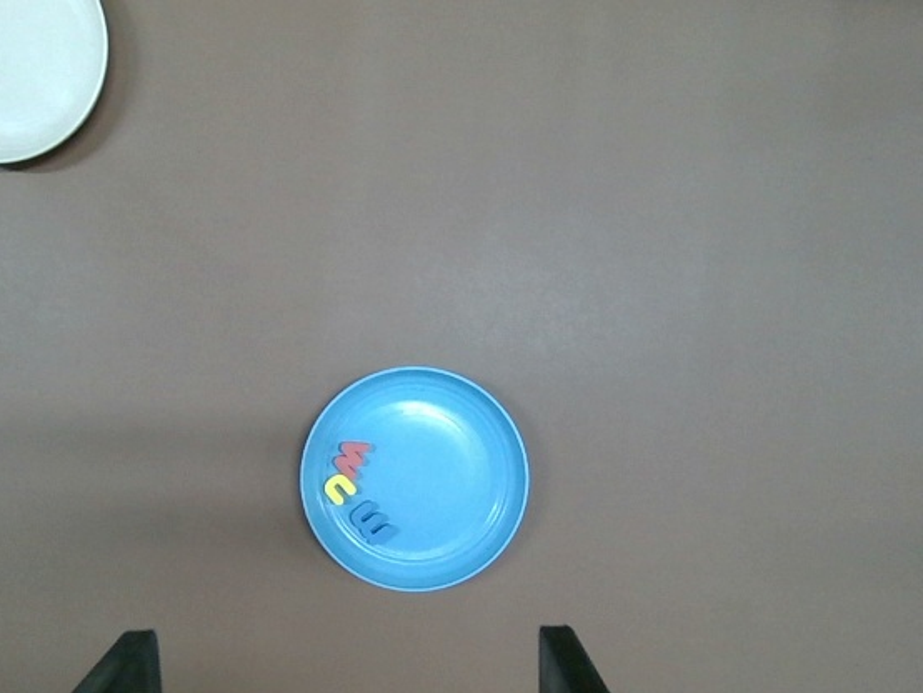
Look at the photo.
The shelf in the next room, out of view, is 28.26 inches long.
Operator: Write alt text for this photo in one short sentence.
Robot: A blue plate holding a few small colourful letters sits on a plain brownish-grey surface, with part of a white round object in the corner.
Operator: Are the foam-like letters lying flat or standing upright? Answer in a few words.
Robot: Lying flat
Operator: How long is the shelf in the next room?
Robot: The shelf in the next room is 28.26 inches long.
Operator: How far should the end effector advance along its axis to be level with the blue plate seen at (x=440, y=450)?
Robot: ~40.9 cm
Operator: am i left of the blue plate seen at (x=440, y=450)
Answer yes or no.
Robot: yes
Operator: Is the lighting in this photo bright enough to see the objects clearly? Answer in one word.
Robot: Yes
